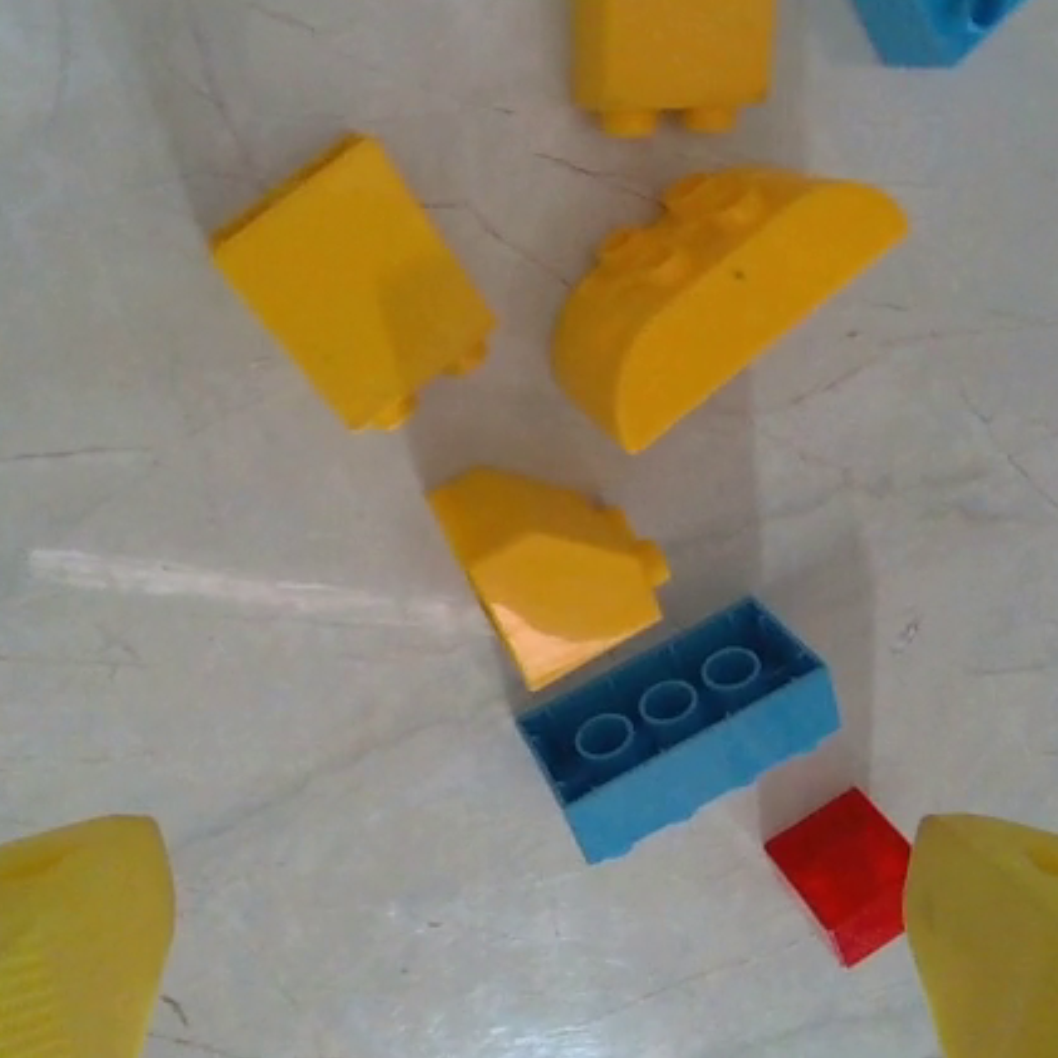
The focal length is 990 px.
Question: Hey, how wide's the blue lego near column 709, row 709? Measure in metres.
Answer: 0.036

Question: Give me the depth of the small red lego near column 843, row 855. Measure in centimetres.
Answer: 26.0

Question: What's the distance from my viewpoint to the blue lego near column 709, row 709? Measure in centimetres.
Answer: 22.0

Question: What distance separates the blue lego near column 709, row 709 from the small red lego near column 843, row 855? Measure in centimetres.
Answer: 7.5

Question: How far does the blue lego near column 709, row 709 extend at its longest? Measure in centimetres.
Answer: 6.3

